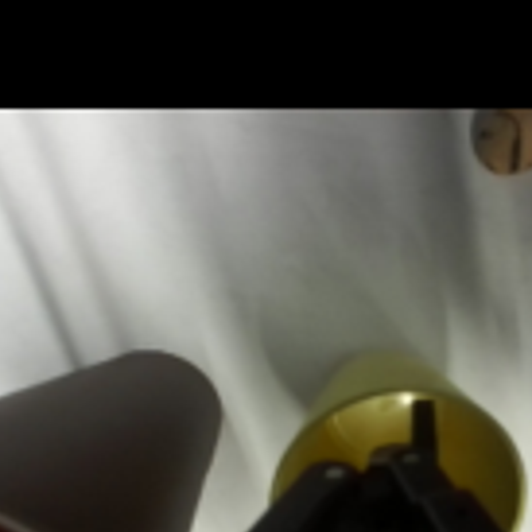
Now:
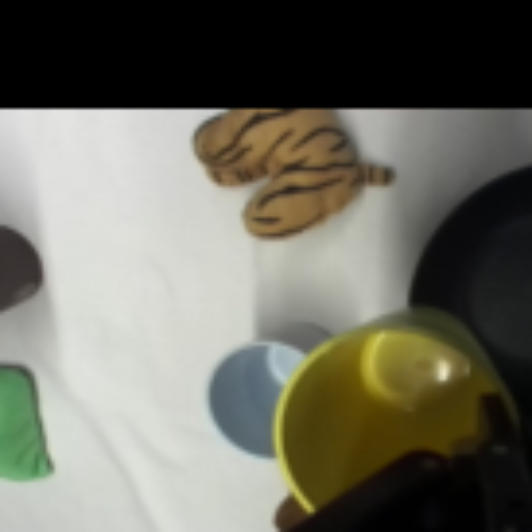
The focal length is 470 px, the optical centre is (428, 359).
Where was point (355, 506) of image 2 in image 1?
on the gripper
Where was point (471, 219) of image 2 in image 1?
out of view
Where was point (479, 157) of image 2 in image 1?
out of view
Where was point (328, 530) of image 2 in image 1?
on the gripper
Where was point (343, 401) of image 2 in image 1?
out of view
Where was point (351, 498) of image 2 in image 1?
on the gripper
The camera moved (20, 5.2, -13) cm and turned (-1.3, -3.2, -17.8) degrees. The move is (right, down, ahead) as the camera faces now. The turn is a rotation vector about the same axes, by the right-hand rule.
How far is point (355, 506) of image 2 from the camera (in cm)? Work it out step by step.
Same point in image 1: it moves with the camera, so can't triangulate
Depth by eye ≈ 9.8 cm
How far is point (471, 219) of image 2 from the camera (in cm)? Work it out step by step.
Same point in image 1: out of view, so can't triangulate
Depth by eye ≈ 28.4 cm
